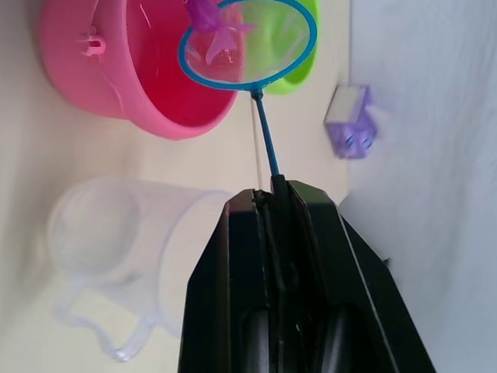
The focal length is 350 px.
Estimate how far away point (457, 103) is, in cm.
66.3
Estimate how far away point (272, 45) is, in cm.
18.9
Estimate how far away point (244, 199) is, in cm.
8.0
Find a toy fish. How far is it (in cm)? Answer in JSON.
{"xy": [203, 10], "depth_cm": 19.3}
